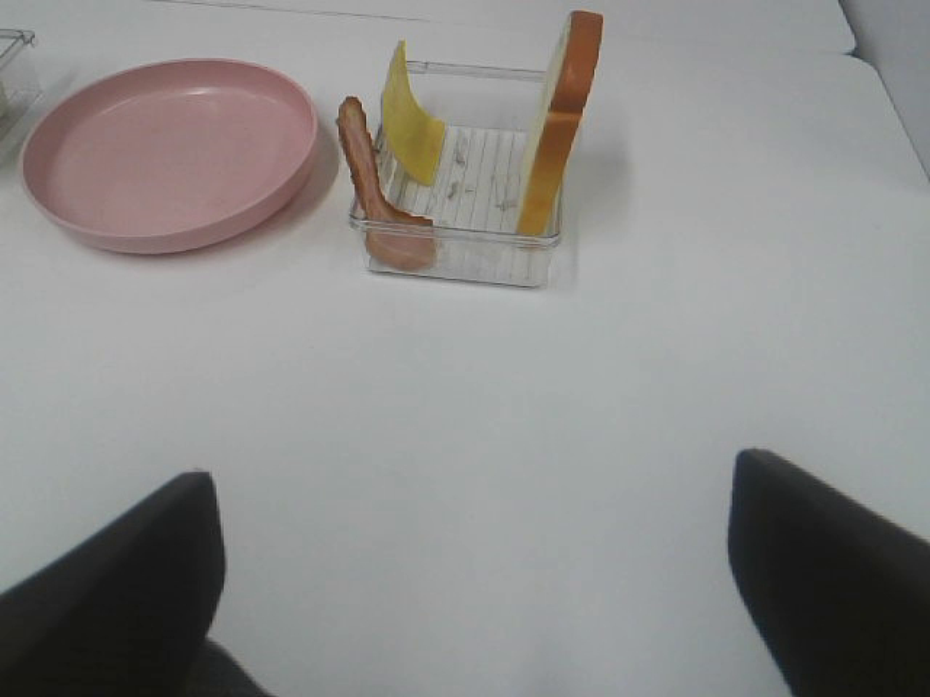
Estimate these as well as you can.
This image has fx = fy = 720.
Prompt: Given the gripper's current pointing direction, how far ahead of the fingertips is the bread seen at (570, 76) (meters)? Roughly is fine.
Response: 0.33 m ahead.

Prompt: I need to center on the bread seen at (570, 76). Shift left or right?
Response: right

